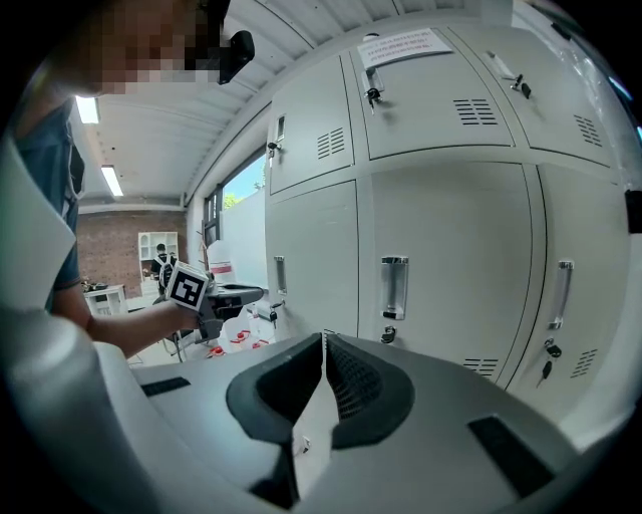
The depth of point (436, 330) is eight inches.
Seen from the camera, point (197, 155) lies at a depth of seventy-six inches.
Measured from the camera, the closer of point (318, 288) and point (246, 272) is point (318, 288).
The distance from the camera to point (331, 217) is twelve inches.
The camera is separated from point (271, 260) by seventeen inches.
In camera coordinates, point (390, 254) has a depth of ten inches.
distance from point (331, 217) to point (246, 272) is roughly eighty-seven inches
